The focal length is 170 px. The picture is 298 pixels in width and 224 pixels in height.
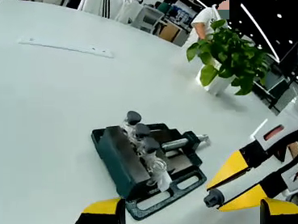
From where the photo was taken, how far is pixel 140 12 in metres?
1.057

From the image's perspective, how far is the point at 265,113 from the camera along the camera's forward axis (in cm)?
107.5

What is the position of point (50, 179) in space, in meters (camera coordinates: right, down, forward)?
(-0.113, 0.068, 0.156)

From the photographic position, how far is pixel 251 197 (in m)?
0.118

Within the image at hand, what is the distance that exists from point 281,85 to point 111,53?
1.719 meters

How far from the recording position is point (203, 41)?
0.632 meters

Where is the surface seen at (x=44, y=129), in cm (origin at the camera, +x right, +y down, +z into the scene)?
(-14.4, 1.9, 20.1)

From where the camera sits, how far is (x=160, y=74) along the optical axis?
0.566 metres

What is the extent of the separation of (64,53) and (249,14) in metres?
5.614

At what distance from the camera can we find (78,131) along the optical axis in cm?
22.9

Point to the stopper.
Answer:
(214,197)

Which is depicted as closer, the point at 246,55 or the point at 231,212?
the point at 231,212

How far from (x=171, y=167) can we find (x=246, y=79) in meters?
0.545

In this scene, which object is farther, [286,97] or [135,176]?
[286,97]

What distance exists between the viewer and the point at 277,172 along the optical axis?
12.0 centimetres

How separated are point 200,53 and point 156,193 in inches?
22.60

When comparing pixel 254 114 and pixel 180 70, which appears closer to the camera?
pixel 180 70

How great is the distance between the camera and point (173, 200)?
0.656ft
